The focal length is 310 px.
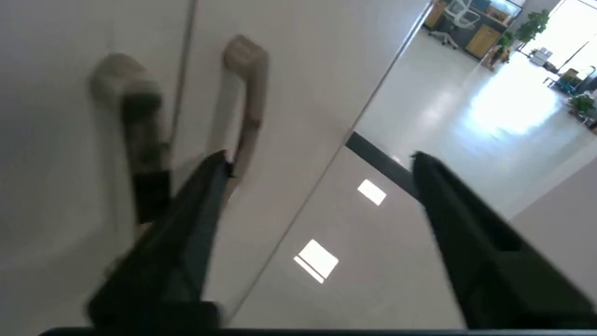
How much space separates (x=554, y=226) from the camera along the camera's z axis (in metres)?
1.000

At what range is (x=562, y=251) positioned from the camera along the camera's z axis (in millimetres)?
1012

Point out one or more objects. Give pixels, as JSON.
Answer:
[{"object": "handle", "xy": [255, 91]}]

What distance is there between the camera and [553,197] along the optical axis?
0.972 meters
